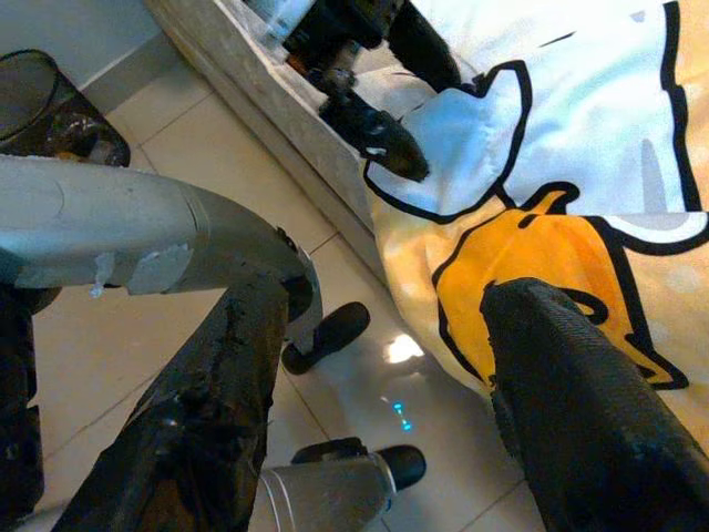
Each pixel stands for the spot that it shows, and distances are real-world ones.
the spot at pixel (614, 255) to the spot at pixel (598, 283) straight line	13 millimetres
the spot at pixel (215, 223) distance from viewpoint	359 millimetres
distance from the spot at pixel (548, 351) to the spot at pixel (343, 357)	765 millimetres
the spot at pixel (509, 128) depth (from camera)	251 millimetres
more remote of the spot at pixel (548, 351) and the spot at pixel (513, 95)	The spot at pixel (513, 95)
